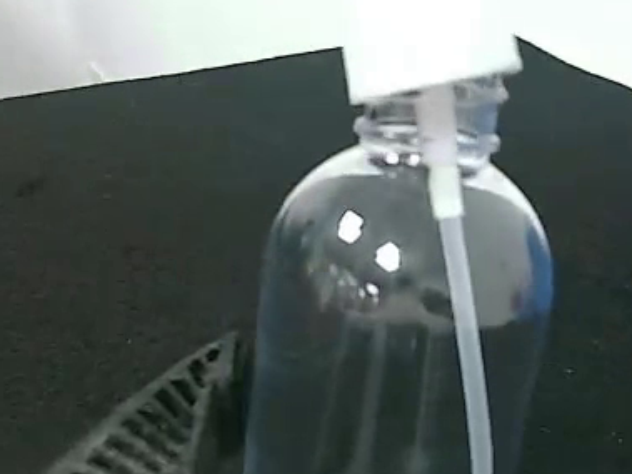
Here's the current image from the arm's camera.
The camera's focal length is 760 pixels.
1. How far back from the lens is the spot at pixel <577, 356>?
A. 8.2 inches
B. 2.2 inches
C. 4.2 inches
D. 15.9 inches
A
2. Which is the more faraway one, the spot at pixel <54, 271> or the spot at pixel <50, 378>?
A. the spot at pixel <50, 378>
B. the spot at pixel <54, 271>
B
3. By what amount is the spot at pixel <629, 186> deeper than the spot at pixel <142, 261>?
A. 1.3 inches
B. 2.3 inches
B
